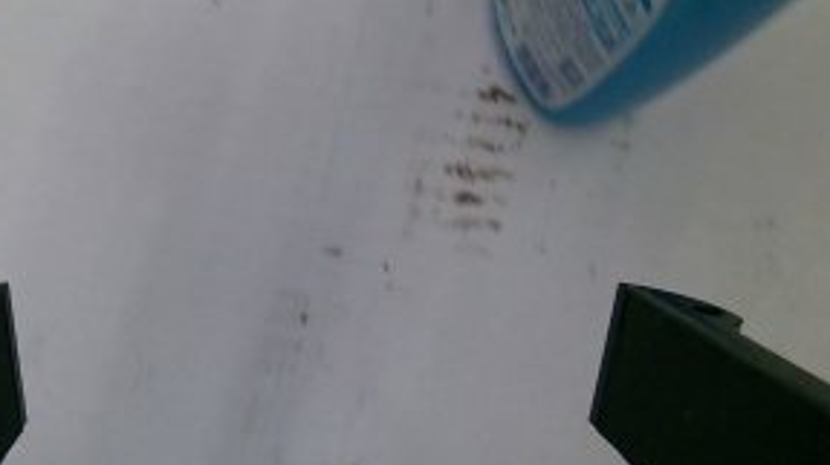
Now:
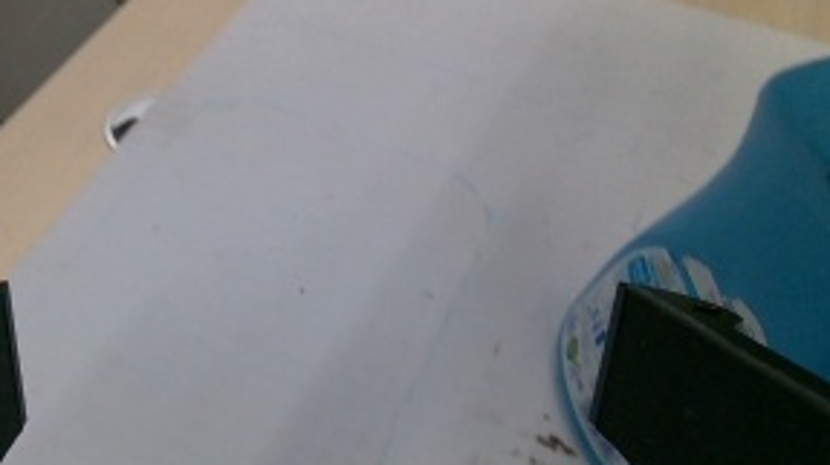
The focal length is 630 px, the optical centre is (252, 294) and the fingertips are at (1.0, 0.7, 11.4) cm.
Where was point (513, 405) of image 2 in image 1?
[451, 66]
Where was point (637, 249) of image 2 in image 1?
out of view
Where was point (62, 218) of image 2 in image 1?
out of view
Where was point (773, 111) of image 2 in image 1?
out of view
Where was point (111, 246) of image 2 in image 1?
[2, 12]
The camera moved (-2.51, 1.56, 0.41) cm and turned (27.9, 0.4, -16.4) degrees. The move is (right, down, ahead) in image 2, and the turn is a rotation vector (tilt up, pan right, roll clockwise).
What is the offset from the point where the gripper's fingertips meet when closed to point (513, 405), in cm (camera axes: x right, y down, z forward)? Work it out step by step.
Same point in image 1: (451, 66)
Lens distortion: small
With the camera's turn undone = (451, 66) rotated by (-27.9, -0.4, 16.4) degrees = (451, 441)
Disparity in x = 451 - 513 = -62 px
Pixels from centre = 451 - 252 = 199 px
Depth = (focal length * move right - pixels from centre * move ahead) / disparity = (630 * (-2.51) - 199 * 0.41) / (-62) = (-1581.3 - 81.59) / (-62) = -1662.89 / (-62) = 26.8 cm
Right of the camera = (x - centre x) * depth / focal length = (513 - 252) * 26.8 / 630 = 11.1 cm
Down from the camera = (y - centre y) * depth / focal length = (405 - 294) * 26.8 / 630 = 4.7 cm
From the fingertips = (right, down, depth) - fingertips = (11.1, 4.7, 26.8) - (1.0, 0.7, 11.4) = (10.1, 4.0, 15.4) cm
If I closed now, would that point be between the fingertips? no
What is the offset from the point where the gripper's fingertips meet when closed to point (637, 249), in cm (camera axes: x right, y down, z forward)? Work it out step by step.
Same point in image 1: out of view, so can't triangulate
Depth by eye ≈ 22.1 cm
Right of the camera ≈ 13.7 cm
Down from the camera ≈ -1.6 cm
From the fingertips = (right, down, depth) - fingertips = (13.7, -1.6, 22.1) - (1.0, 0.7, 11.4) = (12.7, -2.3, 10.7) cm
If I closed now, would that point be between the fingertips? no
